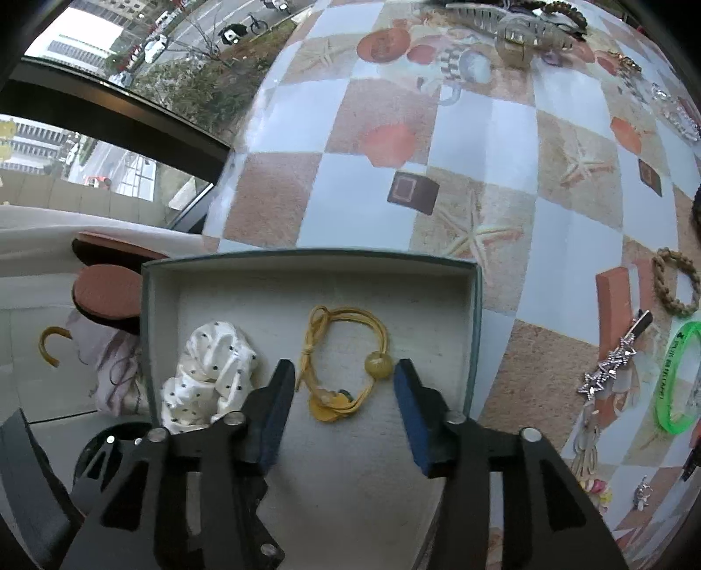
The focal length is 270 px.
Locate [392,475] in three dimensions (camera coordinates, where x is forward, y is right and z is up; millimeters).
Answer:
(129, 28, -101)

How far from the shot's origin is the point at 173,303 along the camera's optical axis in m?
0.184

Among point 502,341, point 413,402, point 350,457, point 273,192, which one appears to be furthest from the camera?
point 273,192

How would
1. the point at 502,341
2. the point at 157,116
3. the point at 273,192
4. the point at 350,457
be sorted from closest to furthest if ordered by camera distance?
the point at 502,341
the point at 350,457
the point at 273,192
the point at 157,116

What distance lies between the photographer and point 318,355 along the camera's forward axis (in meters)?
0.143

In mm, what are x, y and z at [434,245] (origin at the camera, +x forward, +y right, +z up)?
(127, 46, 27)

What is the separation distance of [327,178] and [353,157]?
20mm

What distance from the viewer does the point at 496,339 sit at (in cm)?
11.6

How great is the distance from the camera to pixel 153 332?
0.166 m

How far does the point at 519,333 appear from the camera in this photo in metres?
0.112

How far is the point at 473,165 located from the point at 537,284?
2.76 inches

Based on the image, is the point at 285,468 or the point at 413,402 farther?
the point at 285,468

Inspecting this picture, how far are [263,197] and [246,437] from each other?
0.472ft

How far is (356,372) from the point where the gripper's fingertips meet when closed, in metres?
0.009

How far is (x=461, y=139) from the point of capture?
0.120 m

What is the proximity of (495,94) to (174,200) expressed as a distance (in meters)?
2.188

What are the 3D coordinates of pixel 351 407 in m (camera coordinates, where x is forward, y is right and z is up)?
(0.129, 0.004, -0.055)

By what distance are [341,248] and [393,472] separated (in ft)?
0.408

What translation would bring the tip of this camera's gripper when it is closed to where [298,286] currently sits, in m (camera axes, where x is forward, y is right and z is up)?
(0.017, -0.026, 0.043)

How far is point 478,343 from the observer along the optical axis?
8.9 centimetres

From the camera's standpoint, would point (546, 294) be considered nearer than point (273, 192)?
Yes

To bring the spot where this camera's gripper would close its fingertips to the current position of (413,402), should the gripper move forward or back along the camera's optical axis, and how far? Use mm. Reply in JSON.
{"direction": "back", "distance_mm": 39}

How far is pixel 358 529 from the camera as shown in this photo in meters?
0.135

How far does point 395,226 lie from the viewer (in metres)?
0.134

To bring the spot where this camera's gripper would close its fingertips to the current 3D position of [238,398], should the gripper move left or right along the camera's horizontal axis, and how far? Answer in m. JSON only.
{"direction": "left", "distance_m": 0.058}

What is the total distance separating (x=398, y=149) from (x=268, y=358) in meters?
0.143
